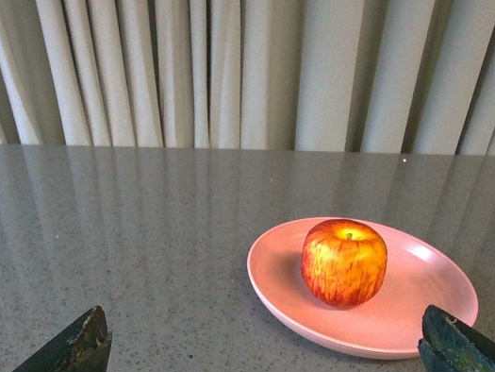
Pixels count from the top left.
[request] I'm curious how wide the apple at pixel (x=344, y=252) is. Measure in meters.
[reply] I'd say 0.067 m.
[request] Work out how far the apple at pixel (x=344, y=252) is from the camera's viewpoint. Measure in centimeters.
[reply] Roughly 29.1 cm.
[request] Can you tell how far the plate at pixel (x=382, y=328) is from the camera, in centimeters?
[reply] Looks like 30.9 cm.
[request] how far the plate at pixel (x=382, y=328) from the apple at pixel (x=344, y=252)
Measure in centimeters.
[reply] approx 7.5 cm
